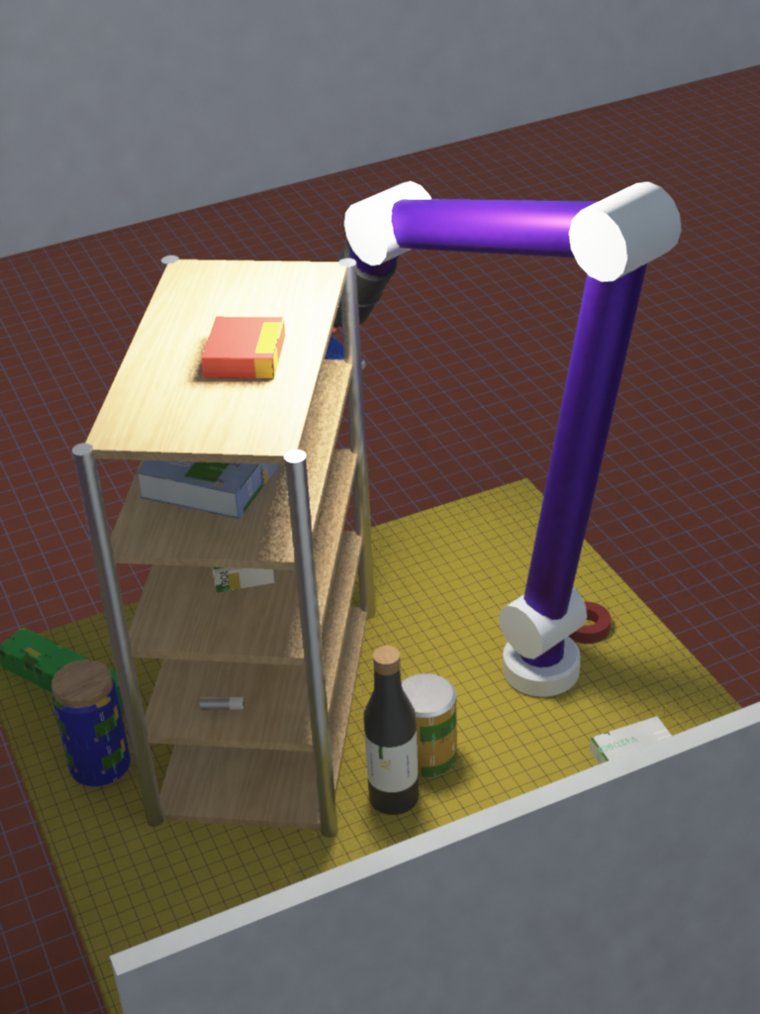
* **real distance the jar at <90, 723> to the bottle at <390, 739>:** 0.36 meters
* **distance camera to the jar at <90, 723>:** 1.79 meters
* **estimated 3D distance, the battery at <222, 703> to the box at <243, 347>:** 0.43 meters
